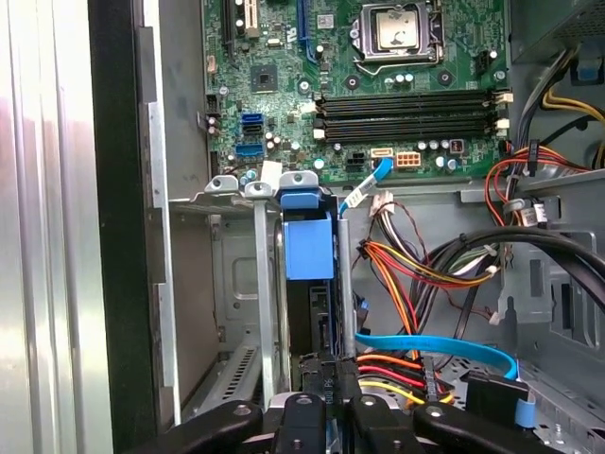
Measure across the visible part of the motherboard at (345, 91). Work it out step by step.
True size ≈ 24.0 cm
Endpoints: (206, 91), (507, 91)
Size in pixels = 507 − 206 = 301 px
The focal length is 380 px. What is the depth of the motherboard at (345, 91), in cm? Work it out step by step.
Depth = focal length × true size / size in pixels = 380 × 24.0 / 301 = 30.3 cm
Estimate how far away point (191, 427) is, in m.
0.096
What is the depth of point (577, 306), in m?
0.241
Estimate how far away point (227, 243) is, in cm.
32.5
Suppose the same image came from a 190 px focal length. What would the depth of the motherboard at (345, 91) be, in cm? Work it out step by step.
Depth = focal length × true size / size in pixels = 190 × 24.0 / 301 = 15.1 cm
